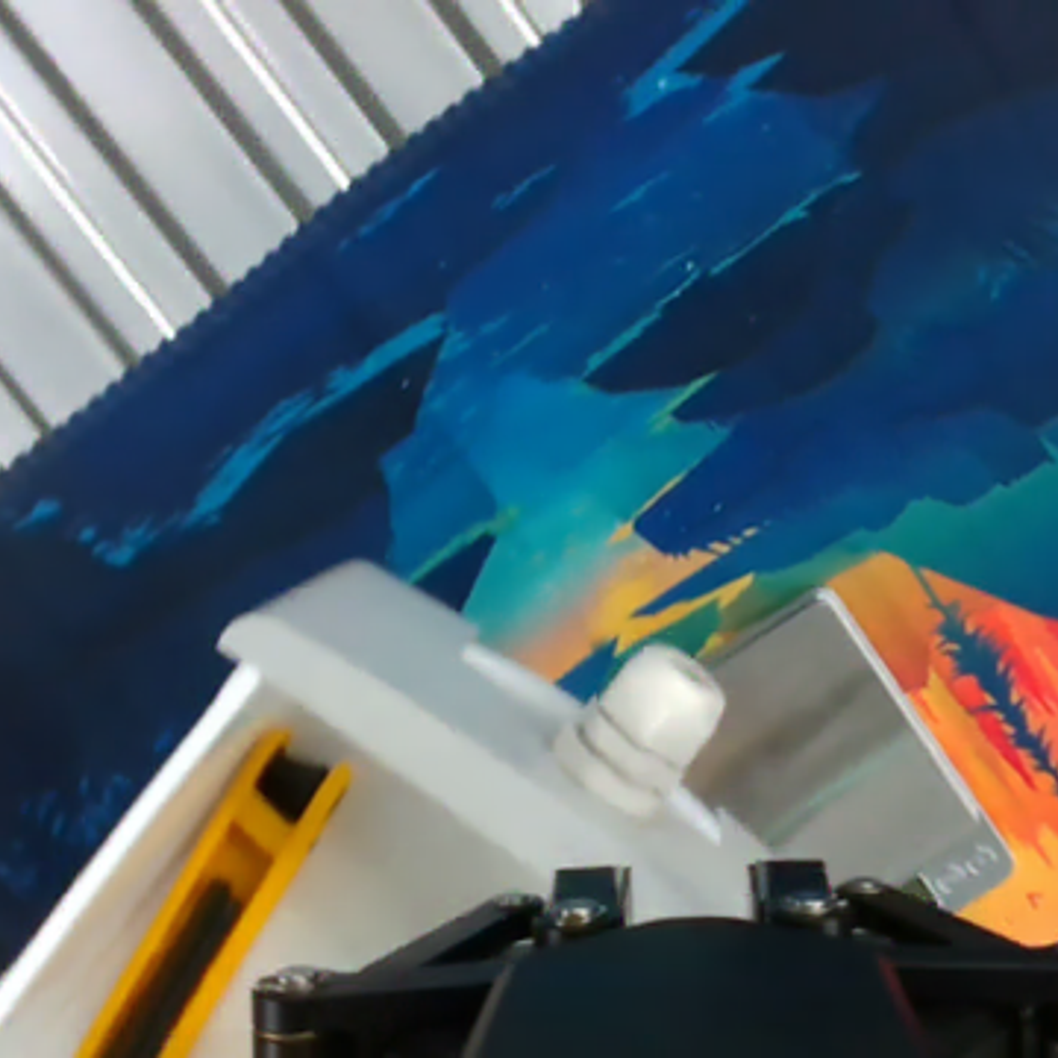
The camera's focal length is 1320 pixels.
Query: Give me the range from the camera to the flat silver scale. Report lengths in centimeters.
Result: 43.2 centimetres.
Query: What width must the gripper clear to close on the handle in centimeters?
Result: 2.3 centimetres.
Query: If you measured the handle with a tape, what would you get along its longest side in centimeters?
Result: 3.6 centimetres.
Query: Between the ribbed metal desk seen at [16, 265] and the drawer seen at [442, 721], how far is it in centimeters?
Result: 25.9 centimetres.
Query: Who's farther from the camera here, the ribbed metal desk or the drawer?
Result: The ribbed metal desk.
Query: The handle seen at [650, 715] from the yellow strip seen at [221, 897], distance in centimeters?
Result: 12.9 centimetres.
Query: Estimate how far from the lens the yellow strip is. Report lengths in centimeters.
Result: 33.1 centimetres.
